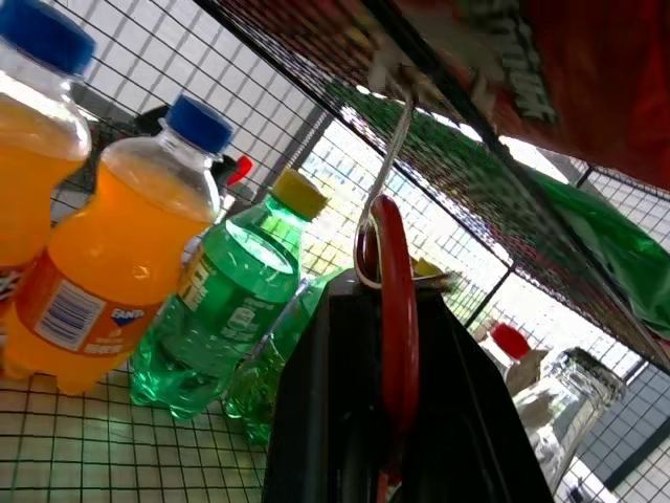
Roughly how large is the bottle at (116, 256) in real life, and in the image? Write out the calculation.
Actual size ~ 15.0 cm
Edges: (45, 372), (208, 107)
Size in pixels = sqrt((208 - 45)**2 + (372 - 107)**2) = 311 px
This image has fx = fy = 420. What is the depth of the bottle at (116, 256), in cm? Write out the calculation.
Depth = focal length * actual size / size in pixels = 420 * 15.0 / 311 = 20.3 cm
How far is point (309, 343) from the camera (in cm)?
6.6
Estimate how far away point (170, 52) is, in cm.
56.6
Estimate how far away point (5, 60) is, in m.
0.147
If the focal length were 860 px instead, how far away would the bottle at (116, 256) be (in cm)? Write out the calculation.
Depth = focal length * actual size / size in pixels = 860 * 15.0 / 311 = 41.5 cm
